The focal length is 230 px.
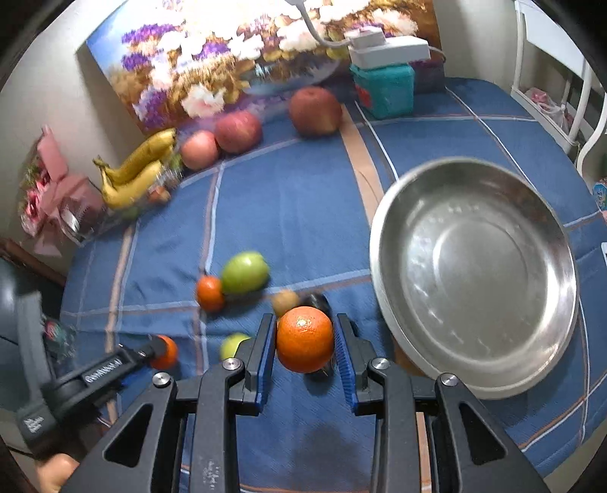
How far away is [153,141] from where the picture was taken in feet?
0.961

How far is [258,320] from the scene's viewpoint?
0.221 meters

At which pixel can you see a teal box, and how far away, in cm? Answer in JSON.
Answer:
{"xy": [383, 91], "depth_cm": 24.6}

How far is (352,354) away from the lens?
83 millimetres

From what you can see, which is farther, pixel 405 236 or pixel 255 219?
pixel 255 219

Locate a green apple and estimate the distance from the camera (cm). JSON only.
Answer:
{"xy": [245, 272], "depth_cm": 21.3}

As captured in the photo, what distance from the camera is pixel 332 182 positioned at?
257 millimetres

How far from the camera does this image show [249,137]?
318 mm

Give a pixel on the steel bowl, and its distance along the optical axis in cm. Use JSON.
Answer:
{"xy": [474, 281], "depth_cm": 17.4}

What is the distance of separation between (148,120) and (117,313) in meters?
0.364

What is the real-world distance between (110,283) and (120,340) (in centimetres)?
13.1

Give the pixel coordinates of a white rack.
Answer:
(569, 76)

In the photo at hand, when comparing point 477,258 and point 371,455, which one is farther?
point 477,258

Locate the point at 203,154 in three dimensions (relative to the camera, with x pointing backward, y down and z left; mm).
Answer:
(-333, -176, 165)

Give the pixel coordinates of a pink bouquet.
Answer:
(49, 197)

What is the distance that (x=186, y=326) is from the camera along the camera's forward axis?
0.240 meters

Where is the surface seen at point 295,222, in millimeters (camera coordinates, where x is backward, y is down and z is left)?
(-252, -42, 7)

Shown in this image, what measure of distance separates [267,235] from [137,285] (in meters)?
0.237

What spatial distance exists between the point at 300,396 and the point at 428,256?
0.173 meters

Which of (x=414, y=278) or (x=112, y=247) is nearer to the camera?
(x=414, y=278)

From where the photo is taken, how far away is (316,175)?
0.884 feet

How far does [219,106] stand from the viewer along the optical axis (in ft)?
1.075
